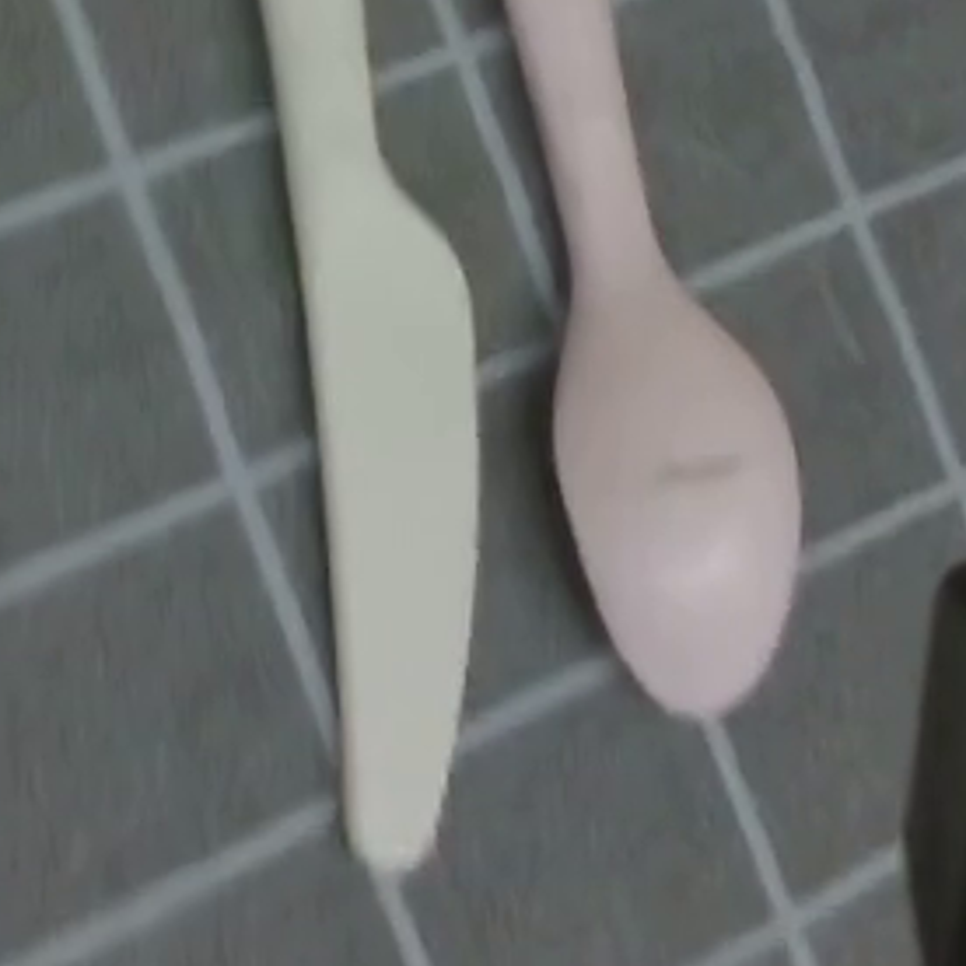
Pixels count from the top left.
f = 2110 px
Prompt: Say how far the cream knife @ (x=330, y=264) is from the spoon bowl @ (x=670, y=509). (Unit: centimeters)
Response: 5.3 centimeters

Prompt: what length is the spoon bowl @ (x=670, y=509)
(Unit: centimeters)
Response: 5.3 centimeters

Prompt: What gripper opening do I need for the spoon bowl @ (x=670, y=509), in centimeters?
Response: 3.1 centimeters

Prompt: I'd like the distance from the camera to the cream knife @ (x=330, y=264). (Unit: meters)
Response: 0.262 meters

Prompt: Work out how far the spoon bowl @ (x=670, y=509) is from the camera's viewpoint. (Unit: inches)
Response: 10.4 inches

